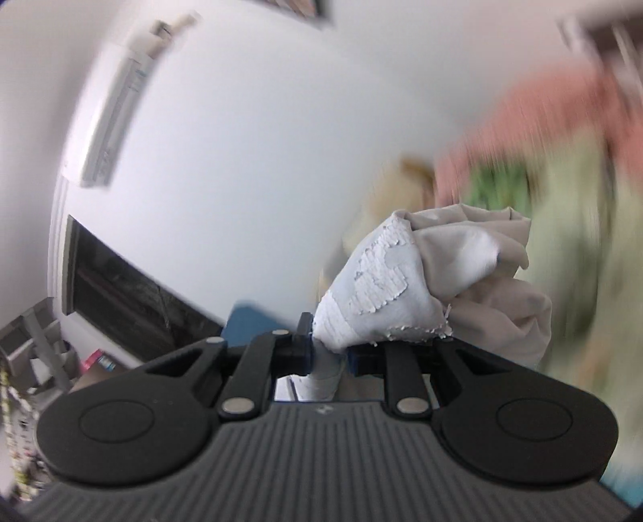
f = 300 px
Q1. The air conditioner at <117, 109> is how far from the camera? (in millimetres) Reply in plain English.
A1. The distance from the camera to the air conditioner at <117, 109> comes out to 1242 mm.

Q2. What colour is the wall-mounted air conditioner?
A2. The air conditioner is white.

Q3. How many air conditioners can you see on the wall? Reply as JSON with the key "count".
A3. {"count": 1}

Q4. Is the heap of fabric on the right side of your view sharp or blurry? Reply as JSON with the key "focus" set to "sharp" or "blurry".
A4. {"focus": "blurry"}

